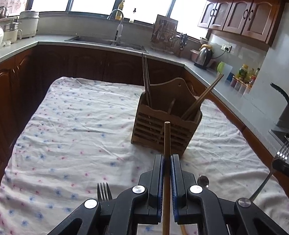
far object the cloth-covered worktop @ <68, 128> vs the spot at <169, 14> = The spot at <169, 14>
far object the spoon @ <202, 180> vs the spot at <153, 73> = The spot at <153, 73>
far object the spot at <118, 66> vs the spot at <226, 151> = The spot at <118, 66>
